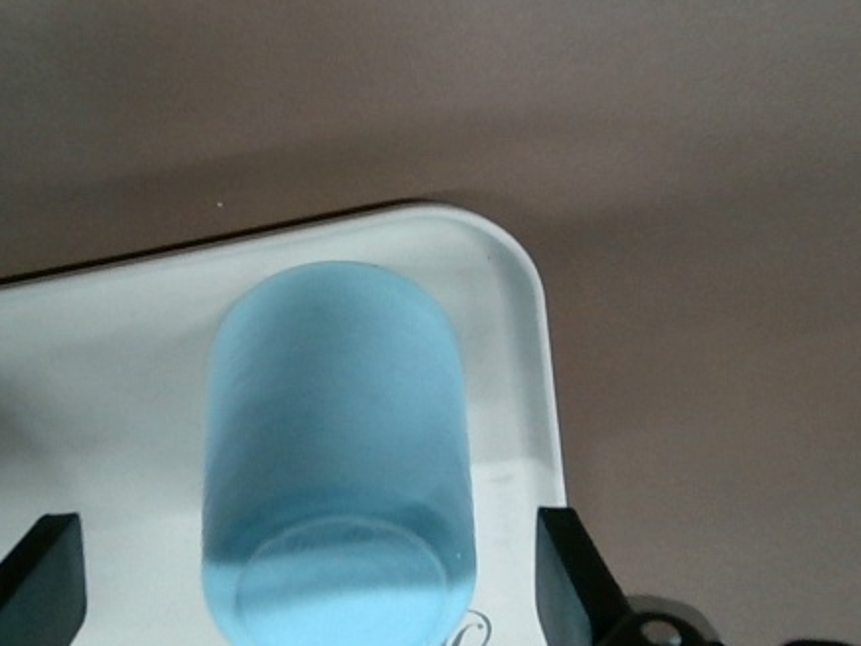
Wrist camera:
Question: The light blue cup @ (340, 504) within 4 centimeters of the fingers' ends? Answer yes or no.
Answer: Yes.

